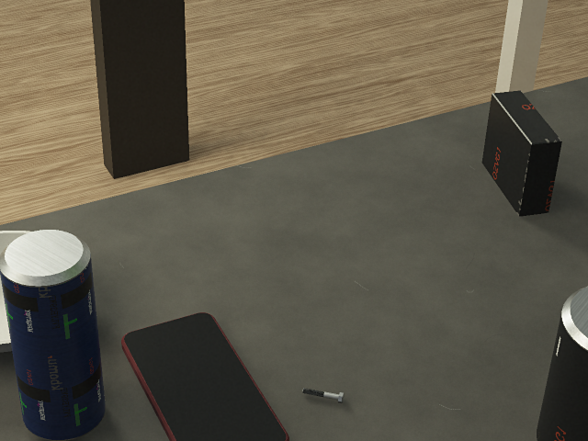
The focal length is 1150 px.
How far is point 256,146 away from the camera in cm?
256.0

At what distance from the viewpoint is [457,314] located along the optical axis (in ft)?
2.77

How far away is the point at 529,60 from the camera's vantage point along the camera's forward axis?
2.31 metres

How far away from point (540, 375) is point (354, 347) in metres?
0.13

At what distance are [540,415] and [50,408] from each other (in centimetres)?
30.8

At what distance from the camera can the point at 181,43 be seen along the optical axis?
2.33 metres

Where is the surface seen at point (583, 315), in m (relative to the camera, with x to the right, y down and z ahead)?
(0.171, 0.056, 0.676)

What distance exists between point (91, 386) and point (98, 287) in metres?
0.15

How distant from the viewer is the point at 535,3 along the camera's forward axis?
7.311ft

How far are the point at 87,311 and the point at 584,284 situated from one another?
39.5cm

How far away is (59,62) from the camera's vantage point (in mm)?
2857

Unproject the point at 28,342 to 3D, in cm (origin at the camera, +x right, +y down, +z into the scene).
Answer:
(-15.7, 7.2, 68.1)

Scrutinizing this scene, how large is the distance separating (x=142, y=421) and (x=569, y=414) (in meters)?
0.27

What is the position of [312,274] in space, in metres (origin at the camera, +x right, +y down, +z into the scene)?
(0.014, 0.041, 0.878)

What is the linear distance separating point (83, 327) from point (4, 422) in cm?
10.8

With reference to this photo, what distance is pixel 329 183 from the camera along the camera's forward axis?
980 mm

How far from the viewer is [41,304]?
2.170 feet

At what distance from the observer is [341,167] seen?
3.284ft
